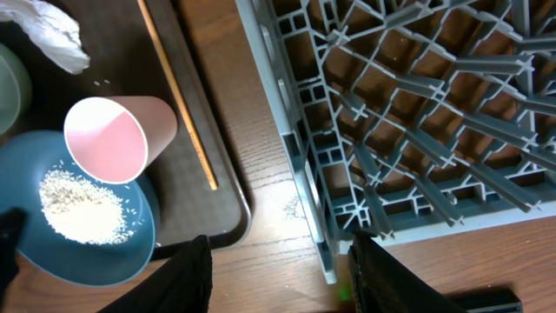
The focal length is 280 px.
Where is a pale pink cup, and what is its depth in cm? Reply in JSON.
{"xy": [120, 129], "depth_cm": 29.4}
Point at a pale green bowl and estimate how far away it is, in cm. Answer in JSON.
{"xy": [16, 91], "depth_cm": 28.5}
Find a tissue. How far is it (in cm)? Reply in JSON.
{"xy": [50, 29], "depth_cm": 28.9}
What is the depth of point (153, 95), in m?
0.308
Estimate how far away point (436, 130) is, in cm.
28.7
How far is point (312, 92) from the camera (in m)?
0.273
